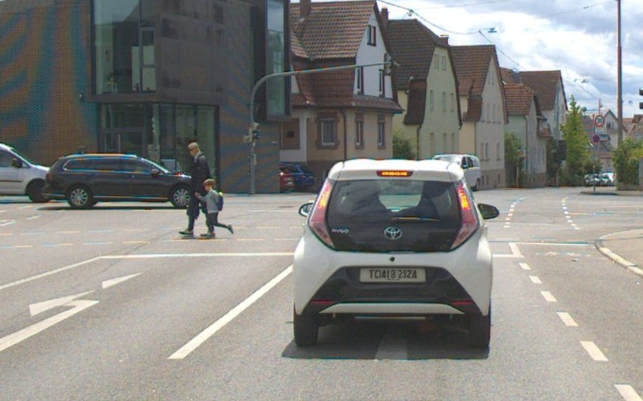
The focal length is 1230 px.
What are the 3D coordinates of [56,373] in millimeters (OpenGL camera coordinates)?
(-1825, -1147, -8985)

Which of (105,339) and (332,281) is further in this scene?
(105,339)

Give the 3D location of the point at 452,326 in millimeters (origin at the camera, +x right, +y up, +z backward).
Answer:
(1045, -958, -9780)

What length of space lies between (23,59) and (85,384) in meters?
50.8

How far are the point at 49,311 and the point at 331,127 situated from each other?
60.2 metres

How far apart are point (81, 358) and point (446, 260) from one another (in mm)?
2901

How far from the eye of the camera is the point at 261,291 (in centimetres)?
1450

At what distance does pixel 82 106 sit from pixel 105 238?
3031cm

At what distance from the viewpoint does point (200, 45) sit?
55.6m

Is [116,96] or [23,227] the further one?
[116,96]

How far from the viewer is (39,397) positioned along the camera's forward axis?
333 inches

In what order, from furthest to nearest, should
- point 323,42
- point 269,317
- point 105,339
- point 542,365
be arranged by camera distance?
point 323,42 → point 269,317 → point 105,339 → point 542,365

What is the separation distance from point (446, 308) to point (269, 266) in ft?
28.0

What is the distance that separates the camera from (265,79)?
57571 millimetres

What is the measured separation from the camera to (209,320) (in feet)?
38.9

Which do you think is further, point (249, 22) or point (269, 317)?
point (249, 22)

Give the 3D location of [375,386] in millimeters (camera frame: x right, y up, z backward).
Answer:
(365, -1180, -8266)

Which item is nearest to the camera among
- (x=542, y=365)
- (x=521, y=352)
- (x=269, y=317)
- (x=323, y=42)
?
(x=542, y=365)

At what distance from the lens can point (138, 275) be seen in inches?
662

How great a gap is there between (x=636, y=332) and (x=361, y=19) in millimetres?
64468

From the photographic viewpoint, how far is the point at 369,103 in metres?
73.9

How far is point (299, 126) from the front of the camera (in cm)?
7308

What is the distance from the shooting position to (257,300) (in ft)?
44.0
